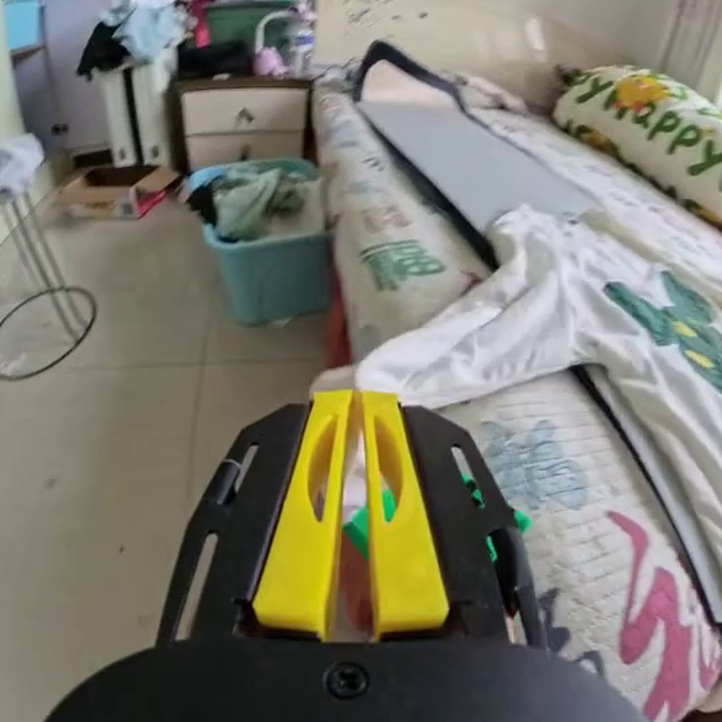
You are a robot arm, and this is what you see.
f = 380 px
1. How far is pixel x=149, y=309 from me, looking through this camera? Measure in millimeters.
1039
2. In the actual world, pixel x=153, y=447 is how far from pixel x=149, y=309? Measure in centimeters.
48.2
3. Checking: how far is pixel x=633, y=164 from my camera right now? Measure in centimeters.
133.1
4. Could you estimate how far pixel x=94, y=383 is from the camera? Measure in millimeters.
840
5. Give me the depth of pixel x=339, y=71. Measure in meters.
1.390
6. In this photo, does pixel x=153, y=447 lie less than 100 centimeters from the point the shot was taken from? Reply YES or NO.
YES
